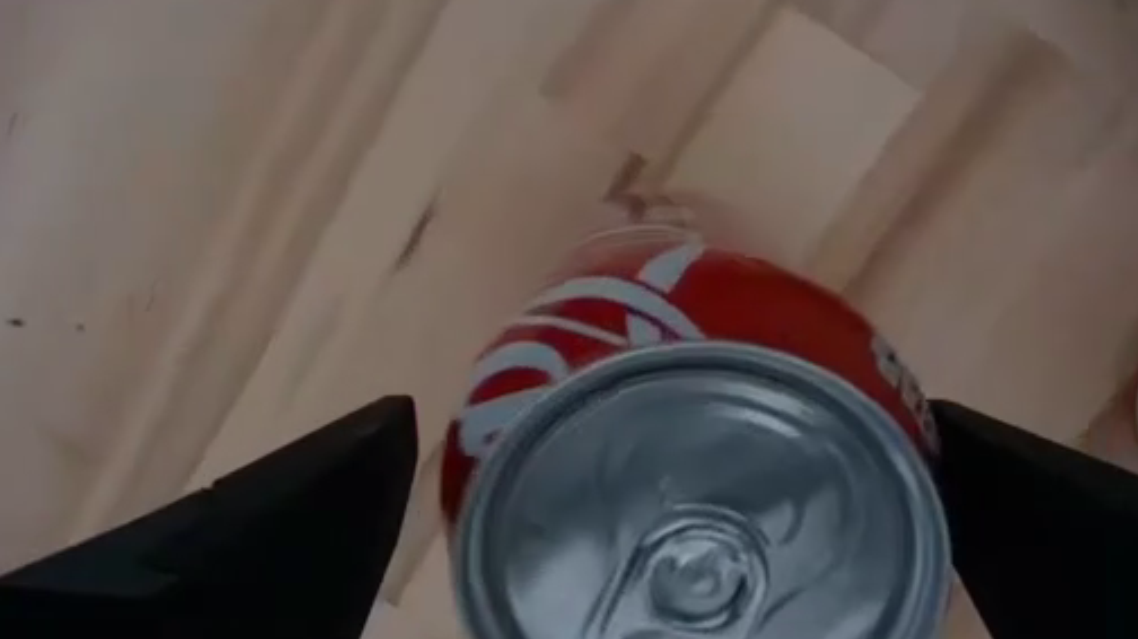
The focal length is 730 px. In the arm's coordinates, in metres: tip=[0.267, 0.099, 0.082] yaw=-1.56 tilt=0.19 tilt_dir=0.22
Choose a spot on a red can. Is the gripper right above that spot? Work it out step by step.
Red can: pixel (649, 290)
Where the gripper would land: (672, 436)
Error right in the picture ≈ -0.004 m
Error up in the picture ≈ 0.025 m
Picture right, in the arm's axes = (cos(yaw), sin(yaw)) = (cos(-1.56), sin(-1.56)) = (0.011, -1.000)
Picture up, in the arm's axes = (-sin(yaw), cos(yaw)) = (1.000, 0.011)
Move = error right · picture right + error up · picture up = -0.004 · (0.011, -1.000) + 0.025 · (1.000, 0.011) = (0.025, 0.004) m
Goal = tip + move = (0.267, 0.099) + (0.025, 0.004) = (0.292, 0.103) m
Length of the move = √(0.025² + 0.004²) = 0.025 m
Lined up (within 0.02 m)? 0.025 ≥ 0.02, so no
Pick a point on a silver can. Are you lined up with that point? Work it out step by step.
Silver can: pixel (703, 565)
Where the gripper would land: (672, 436)
Error right in the picture ≈ 0.003 m
Error up in the picture ≈ -0.005 m
Picture right, in the arm's axes = (cos(yaw), sin(yaw)) = (cos(-1.56), sin(-1.56)) = (0.011, -1.000)
Picture up, in the arm's axes = (-sin(yaw), cos(yaw)) = (1.000, 0.011)
Move = error right · picture right + error up · picture up = 0.003 · (0.011, -1.000) + (-0.005) · (1.000, 0.011) = (-0.005, -0.003) m
Goal = tip + move = (0.267, 0.099) + (-0.005, -0.003) = (0.262, 0.096) m
Length of the move = √((-0.005)² + (-0.003)²) = 0.006 m
Lined up (within 0.02 m)? 0.006 < 0.02, so yes
